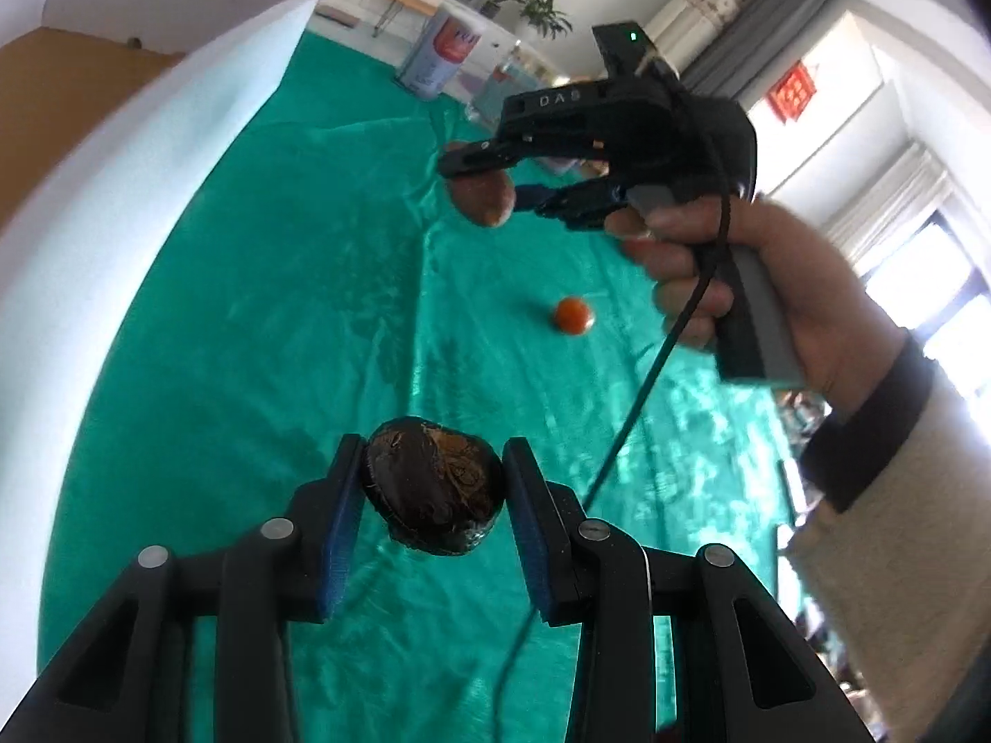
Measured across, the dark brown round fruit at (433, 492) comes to 0.036 m.
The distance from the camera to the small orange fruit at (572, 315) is 0.346 m.
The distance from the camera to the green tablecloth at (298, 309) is 0.228 m.
